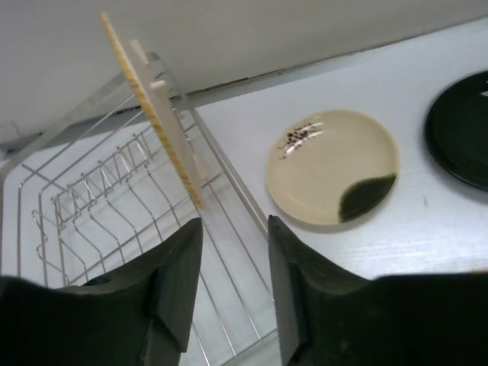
**Question:** Is there more horizontal room between the small black plate at pixel (456, 123) and the left edge of the photo than between it and the right edge?
**Answer:** yes

**Question:** Suppose a gap were cut just big enough for the beige speckled plate at pixel (334, 163) to drop through. Could the dark blotch at pixel (363, 194) be dropped through it?
**Answer:** yes

**Question:** At the same range, which of the dark blotch at pixel (363, 194) or the beige speckled plate at pixel (334, 163) would return fewer points to a depth camera?
**Answer:** the dark blotch

